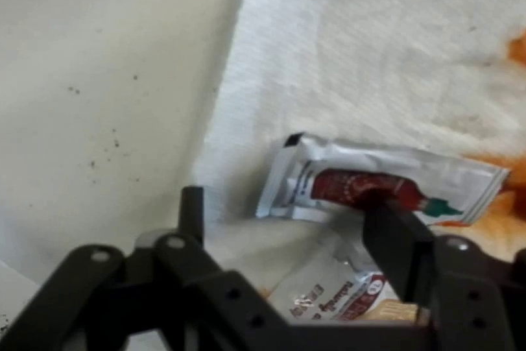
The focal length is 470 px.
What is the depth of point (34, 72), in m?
0.15
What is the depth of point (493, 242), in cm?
17.6
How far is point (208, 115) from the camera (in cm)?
15.1
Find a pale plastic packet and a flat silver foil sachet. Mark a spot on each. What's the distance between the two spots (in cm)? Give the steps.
Pale plastic packet: pixel (336, 287), depth ≈ 18.5 cm
Flat silver foil sachet: pixel (394, 170), depth ≈ 15.8 cm
Difference in the image plane ≈ 4.7 cm
Depth difference = 18.5 - 15.8 = 2.7 cm
Straight-line distance = √(difference in the image plane² + depth difference²) = √(4.7² + 2.7²) = 5.4 cm
